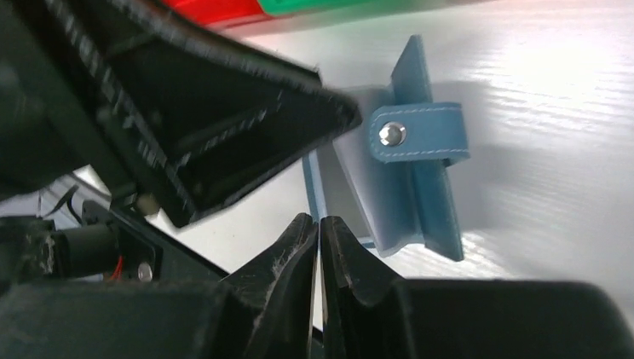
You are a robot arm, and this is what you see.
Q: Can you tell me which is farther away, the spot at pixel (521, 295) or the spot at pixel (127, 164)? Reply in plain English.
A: Measured from the camera, the farther of the spot at pixel (521, 295) and the spot at pixel (127, 164) is the spot at pixel (127, 164).
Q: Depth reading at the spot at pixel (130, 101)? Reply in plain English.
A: The distance between the lens and the spot at pixel (130, 101) is 12.0 cm.
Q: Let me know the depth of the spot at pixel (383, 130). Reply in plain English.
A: Relative to the camera, the spot at pixel (383, 130) sits at a depth of 14.4 cm.
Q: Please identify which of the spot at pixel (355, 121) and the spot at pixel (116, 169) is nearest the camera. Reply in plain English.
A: In this photo, of the spot at pixel (355, 121) and the spot at pixel (116, 169), the one closer to the camera is the spot at pixel (116, 169).
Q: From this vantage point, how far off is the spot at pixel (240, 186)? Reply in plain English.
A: From the viewpoint of this photo, the spot at pixel (240, 186) is 14.6 cm away.
